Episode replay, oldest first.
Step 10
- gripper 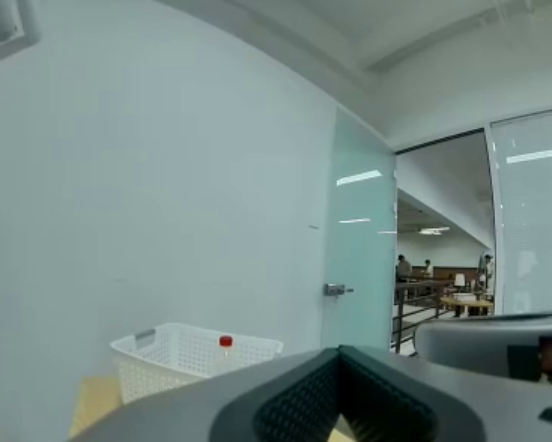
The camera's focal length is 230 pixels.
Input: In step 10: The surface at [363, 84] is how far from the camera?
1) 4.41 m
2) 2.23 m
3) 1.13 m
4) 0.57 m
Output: 2
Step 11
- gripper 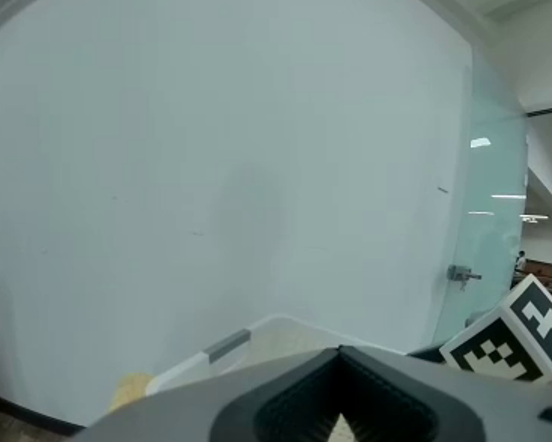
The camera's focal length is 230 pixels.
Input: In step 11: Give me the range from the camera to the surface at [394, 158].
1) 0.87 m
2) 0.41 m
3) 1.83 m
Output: 1
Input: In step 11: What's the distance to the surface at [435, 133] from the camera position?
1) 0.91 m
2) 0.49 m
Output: 1
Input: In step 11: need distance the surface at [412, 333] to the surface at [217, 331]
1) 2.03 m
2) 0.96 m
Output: 2
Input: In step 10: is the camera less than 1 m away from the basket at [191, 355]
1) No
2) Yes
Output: 2
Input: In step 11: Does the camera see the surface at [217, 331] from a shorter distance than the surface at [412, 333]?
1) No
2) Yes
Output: 2
